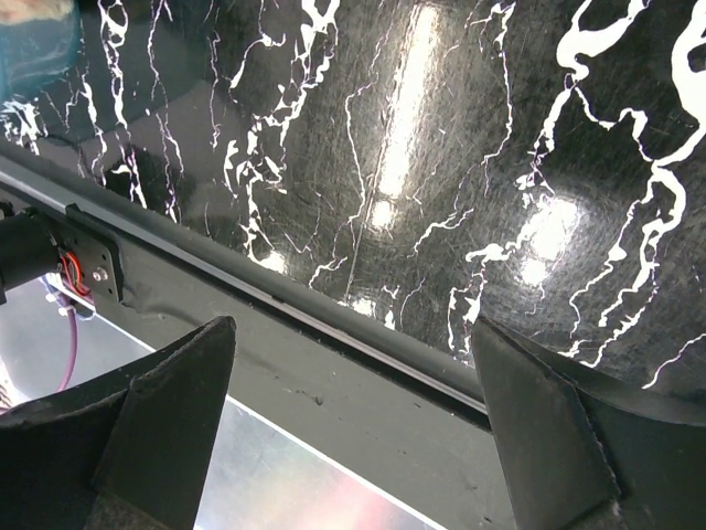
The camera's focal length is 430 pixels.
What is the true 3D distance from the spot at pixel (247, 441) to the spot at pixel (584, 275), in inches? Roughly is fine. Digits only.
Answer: 14
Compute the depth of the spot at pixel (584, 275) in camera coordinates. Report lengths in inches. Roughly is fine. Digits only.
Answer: 8
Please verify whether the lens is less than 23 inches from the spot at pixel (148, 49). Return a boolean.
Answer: True
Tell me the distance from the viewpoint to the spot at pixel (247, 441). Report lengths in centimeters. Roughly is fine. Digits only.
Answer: 44
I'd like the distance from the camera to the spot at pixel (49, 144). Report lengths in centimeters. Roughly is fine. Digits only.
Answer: 38
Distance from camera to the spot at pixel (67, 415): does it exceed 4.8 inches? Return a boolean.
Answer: False
